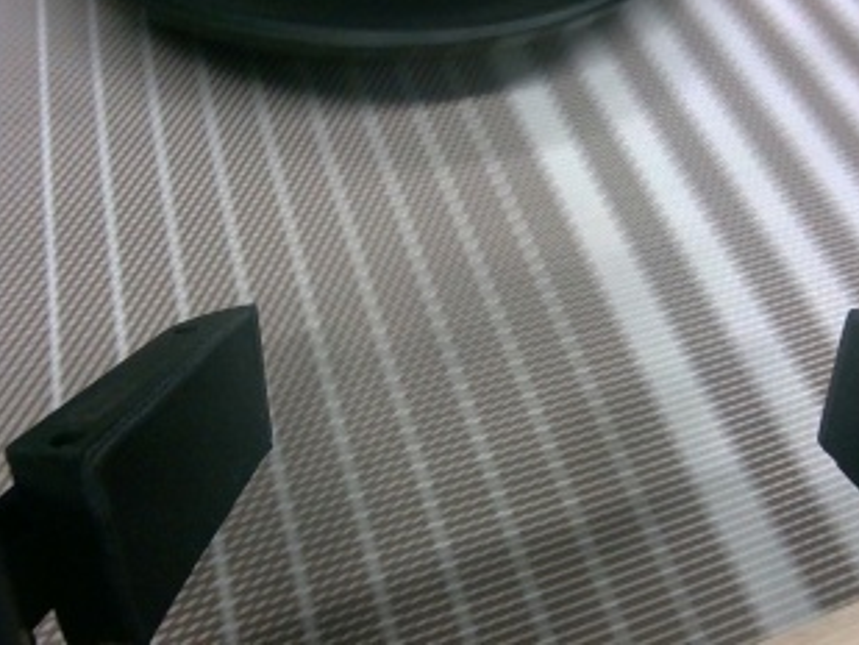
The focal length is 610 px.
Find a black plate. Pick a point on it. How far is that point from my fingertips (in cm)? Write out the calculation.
Where the fingertips would meet: pixel (540, 351), depth ≈ 11.4 cm
Black plate: pixel (334, 12), depth ≈ 14.3 cm
Ahead = object depth - fingertip depth = 14.3 - 11.4 = 2.9 cm
Right of the fingertips ≈ -4.6 cm
Down from the fingertips ≈ -7.9 cm
Straight-line distance = √(ahead² + right² + down²) = √(2.9² + (-4.6)² + (-7.9)²) = 9.6 cm
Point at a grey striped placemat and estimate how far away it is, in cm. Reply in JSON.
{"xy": [557, 234], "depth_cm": 14.3}
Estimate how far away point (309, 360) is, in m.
0.125
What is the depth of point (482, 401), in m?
0.124
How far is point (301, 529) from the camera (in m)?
0.111
